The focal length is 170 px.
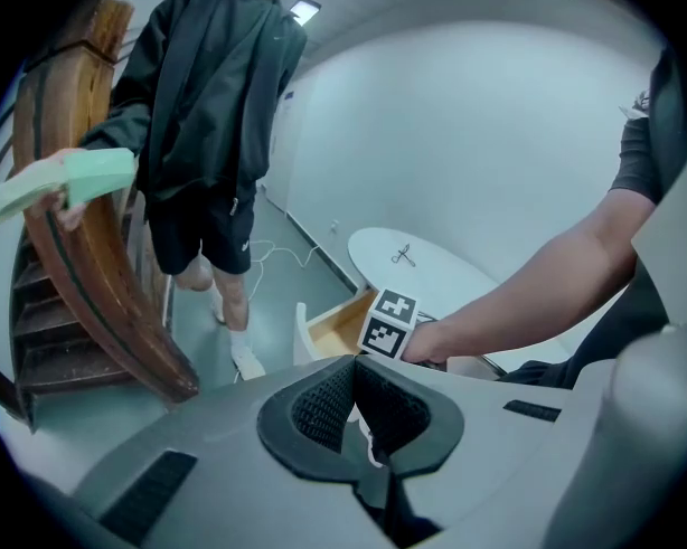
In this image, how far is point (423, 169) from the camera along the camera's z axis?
799 millimetres

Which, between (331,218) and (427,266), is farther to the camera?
(331,218)

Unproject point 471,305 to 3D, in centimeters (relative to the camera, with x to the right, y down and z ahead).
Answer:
(16.5, 4.1, 18.5)

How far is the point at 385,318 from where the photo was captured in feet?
0.686

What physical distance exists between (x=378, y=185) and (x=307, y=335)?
110.1 centimetres

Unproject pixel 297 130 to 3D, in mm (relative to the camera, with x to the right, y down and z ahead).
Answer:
(-637, -1924, 1816)

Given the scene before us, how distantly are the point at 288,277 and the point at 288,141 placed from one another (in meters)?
2.072

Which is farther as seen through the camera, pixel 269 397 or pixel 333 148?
pixel 333 148

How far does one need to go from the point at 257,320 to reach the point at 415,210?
118.7 cm

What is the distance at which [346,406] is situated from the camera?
0.088 m

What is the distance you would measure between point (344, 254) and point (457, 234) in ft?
3.079

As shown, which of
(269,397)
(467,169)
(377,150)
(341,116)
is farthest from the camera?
(341,116)

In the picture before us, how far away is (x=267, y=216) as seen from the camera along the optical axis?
231.9cm

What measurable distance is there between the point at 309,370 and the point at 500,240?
0.899 m

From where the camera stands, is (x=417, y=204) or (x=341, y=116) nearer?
(x=417, y=204)

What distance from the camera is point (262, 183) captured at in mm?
3604

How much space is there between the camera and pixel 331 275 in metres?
1.590

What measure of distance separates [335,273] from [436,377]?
5.119ft

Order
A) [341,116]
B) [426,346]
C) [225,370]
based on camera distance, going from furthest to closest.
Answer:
[341,116], [225,370], [426,346]

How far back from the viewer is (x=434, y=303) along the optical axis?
0.364 metres

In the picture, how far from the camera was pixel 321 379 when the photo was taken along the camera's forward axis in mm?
76

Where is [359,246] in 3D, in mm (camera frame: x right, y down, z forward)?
(48, -82, 490)

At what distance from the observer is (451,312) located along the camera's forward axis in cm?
35.4
